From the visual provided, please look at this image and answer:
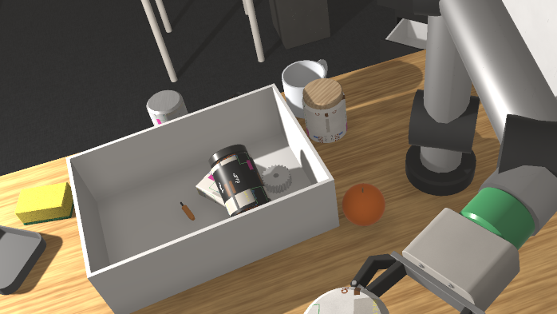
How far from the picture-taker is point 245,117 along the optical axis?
1.058 metres

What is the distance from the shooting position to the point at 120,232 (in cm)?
100.4

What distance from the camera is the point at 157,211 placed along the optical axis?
102.5 cm

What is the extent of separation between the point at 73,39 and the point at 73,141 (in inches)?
28.71

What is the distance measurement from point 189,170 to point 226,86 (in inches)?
52.35

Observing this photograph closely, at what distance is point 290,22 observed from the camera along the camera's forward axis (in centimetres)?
239.7

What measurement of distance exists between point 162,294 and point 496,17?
2.039 feet

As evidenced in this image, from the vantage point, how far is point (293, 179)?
1029 mm

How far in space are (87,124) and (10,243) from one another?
137.4 cm

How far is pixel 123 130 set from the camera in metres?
2.278

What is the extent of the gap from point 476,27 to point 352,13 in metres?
2.027

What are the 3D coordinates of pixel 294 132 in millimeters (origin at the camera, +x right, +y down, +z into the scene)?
(29, -43, 987)

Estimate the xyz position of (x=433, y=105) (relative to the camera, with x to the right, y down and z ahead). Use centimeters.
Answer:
(23.5, -7.7, 85.1)

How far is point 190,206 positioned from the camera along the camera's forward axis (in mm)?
1021

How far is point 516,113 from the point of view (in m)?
0.570

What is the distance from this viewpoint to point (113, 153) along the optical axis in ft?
3.294

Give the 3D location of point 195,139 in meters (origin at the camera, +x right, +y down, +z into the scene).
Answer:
(-0.152, -0.032, 1.049)
